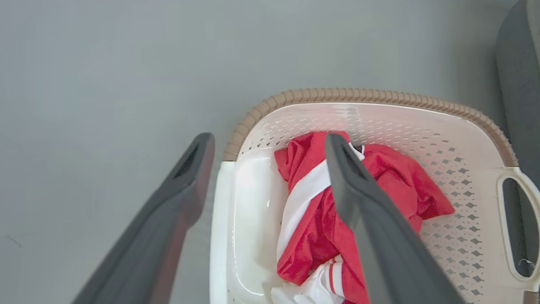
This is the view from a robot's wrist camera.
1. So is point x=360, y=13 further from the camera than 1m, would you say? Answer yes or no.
no
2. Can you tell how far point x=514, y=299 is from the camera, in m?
0.248
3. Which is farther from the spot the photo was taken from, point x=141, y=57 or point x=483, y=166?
point x=141, y=57
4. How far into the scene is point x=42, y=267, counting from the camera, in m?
0.265
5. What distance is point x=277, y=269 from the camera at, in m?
0.267
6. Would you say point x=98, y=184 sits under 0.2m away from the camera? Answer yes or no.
no
